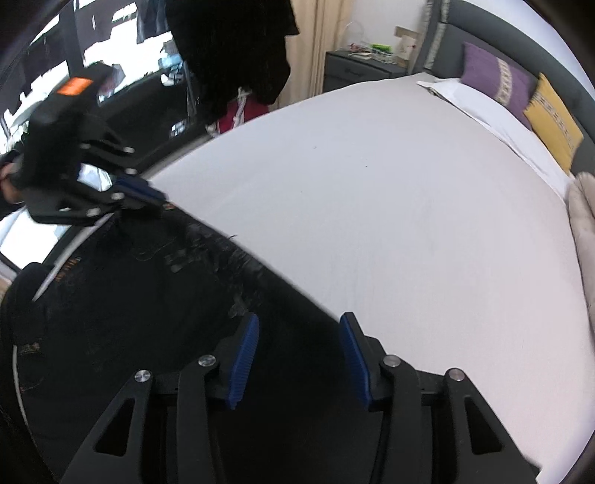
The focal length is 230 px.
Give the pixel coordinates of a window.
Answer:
[37, 67]

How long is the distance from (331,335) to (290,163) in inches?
9.72

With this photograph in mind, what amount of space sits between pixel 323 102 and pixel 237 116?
58.9 centimetres

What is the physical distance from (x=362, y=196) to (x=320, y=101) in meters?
0.32

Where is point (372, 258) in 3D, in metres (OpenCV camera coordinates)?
(0.085, 0.001, 0.250)

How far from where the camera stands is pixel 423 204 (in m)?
0.30

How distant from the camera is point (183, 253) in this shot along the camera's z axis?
23.3cm

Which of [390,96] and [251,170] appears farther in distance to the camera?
[390,96]

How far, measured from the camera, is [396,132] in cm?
39.2

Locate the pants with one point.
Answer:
(148, 317)

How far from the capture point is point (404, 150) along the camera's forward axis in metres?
0.36

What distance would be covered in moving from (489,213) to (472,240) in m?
0.11

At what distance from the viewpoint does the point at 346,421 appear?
163 mm

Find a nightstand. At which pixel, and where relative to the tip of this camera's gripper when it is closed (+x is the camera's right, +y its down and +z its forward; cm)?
[356,67], offset (32.0, -107.4, 75.8)

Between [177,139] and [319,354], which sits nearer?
[319,354]

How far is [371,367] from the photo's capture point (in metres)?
0.08

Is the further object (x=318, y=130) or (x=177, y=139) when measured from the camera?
(x=177, y=139)

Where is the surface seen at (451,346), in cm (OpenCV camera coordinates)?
(17.4, 10.0, 20.2)

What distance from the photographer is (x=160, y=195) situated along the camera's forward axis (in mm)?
217

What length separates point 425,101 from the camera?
53.2 centimetres
